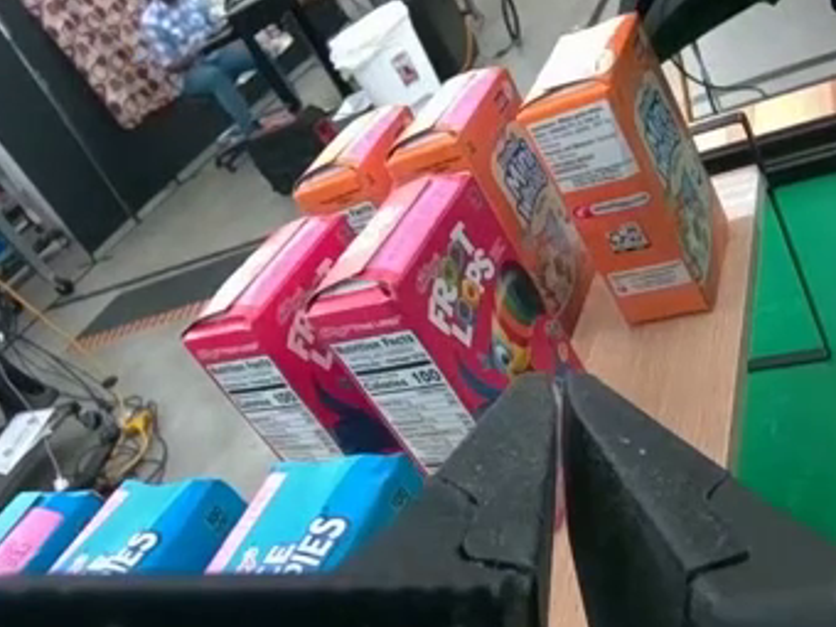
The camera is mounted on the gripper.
From one end to the other, the orange box @ (606, 126) is roughly 13.3cm.
The distance of the orange box @ (606, 126) from the blue carton @ (158, 532) is about 21.1cm.
